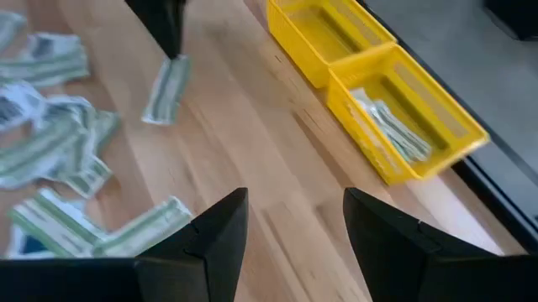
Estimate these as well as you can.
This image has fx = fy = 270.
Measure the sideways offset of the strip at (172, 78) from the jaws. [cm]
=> Roughly 13.6 centimetres left for the strip at (172, 78).
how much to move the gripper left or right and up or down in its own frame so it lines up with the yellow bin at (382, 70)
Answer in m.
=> The sideways and vertical offset from the gripper's axis to the yellow bin at (382, 70) is 0.129 metres right and 0.030 metres up.
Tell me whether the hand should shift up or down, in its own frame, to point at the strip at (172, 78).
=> To aim directly at the strip at (172, 78), the end effector must shift, in its own frame, up.
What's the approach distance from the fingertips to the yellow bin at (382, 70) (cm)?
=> About 27.4 centimetres along the axis.
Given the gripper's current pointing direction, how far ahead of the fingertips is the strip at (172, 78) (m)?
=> 0.247 metres in the pointing direction.
